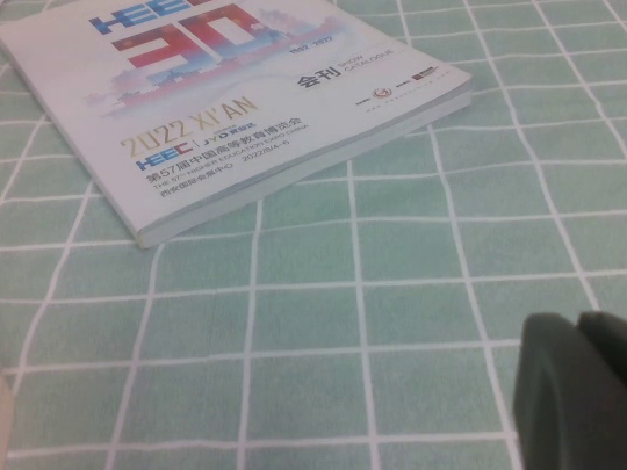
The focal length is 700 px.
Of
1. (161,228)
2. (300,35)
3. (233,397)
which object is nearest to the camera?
(233,397)

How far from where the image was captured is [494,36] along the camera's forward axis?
0.479 meters

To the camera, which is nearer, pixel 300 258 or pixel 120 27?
pixel 300 258

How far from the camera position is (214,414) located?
0.881 ft

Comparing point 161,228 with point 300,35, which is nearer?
point 161,228

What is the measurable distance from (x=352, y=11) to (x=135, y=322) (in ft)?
1.048

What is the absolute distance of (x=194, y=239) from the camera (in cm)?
34.6

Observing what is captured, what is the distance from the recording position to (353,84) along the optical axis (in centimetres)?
42.3

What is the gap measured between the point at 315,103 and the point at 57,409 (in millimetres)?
223

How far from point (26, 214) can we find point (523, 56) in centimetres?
31.6

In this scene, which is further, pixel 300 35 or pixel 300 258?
pixel 300 35

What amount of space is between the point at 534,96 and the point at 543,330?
0.338 metres

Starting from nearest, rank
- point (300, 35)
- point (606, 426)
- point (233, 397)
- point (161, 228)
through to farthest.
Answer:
point (606, 426), point (233, 397), point (161, 228), point (300, 35)

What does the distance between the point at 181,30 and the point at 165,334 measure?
0.917ft

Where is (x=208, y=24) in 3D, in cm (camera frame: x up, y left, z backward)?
(15.2, 7.6, -50.8)

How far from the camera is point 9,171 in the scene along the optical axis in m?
0.403

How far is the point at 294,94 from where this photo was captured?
0.420 metres

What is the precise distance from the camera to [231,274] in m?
0.325

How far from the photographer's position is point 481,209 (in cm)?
34.6

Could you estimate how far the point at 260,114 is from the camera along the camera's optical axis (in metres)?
0.407

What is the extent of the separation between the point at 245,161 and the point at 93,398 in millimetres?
148

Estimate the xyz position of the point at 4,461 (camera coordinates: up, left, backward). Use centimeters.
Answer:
(-8.4, 11.5, -25.9)

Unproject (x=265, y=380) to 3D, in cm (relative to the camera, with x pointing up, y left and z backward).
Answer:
(-5.8, 1.9, -27.9)
